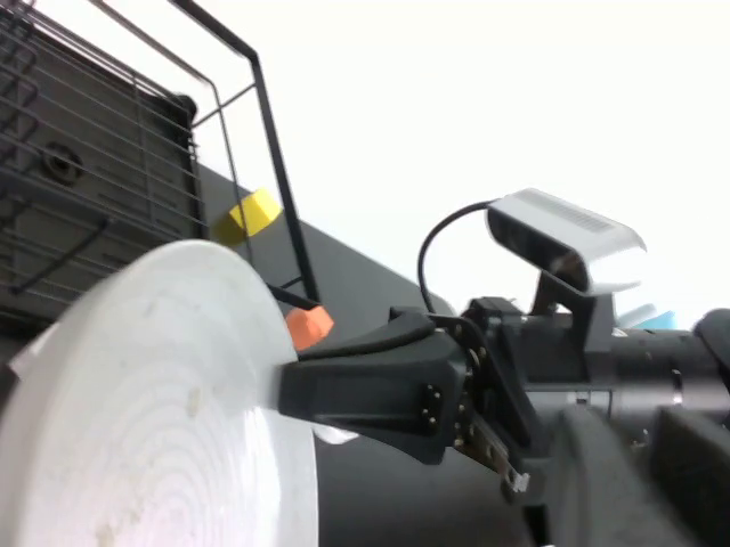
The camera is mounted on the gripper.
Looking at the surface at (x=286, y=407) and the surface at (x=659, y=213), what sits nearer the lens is the surface at (x=286, y=407).
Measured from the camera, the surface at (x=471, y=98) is 83.7cm away.
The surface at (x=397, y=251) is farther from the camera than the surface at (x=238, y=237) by 28.7cm.
